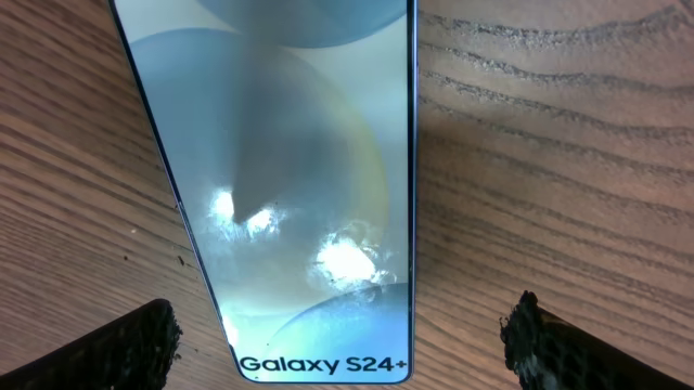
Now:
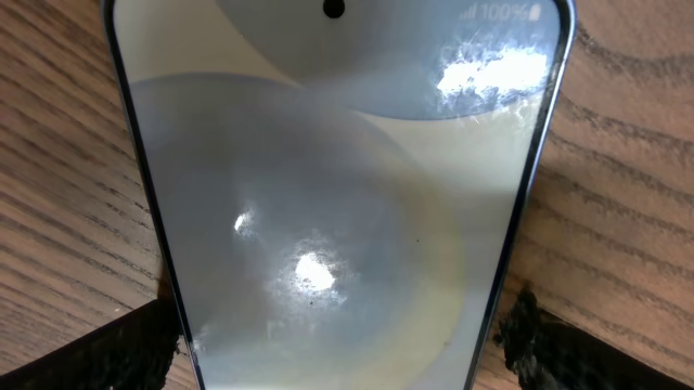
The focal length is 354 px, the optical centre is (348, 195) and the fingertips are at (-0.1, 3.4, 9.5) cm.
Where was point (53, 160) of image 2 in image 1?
[71, 114]
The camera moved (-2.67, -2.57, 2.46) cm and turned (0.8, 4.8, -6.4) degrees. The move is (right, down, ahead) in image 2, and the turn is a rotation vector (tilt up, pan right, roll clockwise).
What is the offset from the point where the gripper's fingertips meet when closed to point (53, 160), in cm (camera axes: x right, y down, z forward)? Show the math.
Same point in image 1: (71, 114)
Lens distortion: small
With the camera's turn undone = (71, 114) rotated by (-0.8, -4.8, 6.4) degrees = (33, 79)
Parallax in y = 79 - 160 = -81 px
Pixels from centre = 79 - 195 = -116 px
Depth = (focal length × move down - pixels from centre × move ahead) / parallax = (354 × (-2.57) - (-116) × 2.46) / (-81) = (-909.78 - (-285.36)) / (-81) = -624.42 / (-81) = 7.7 cm
Right of the camera = (x - centre x) × depth / focal length = (53 - 348) × 7.7 / 354 = -6.4 cm
Down from the camera = (y - centre y) × depth / focal length = (160 - 195) × 7.7 / 354 = -0.8 cm
Offset = (right, down, depth) - fingertips = (-6.4, -0.8, 7.7) - (-0.1, 3.4, 9.5) = (-6.3, -4.2, -1.8) cm
Would closing now pinch that exact spot? no
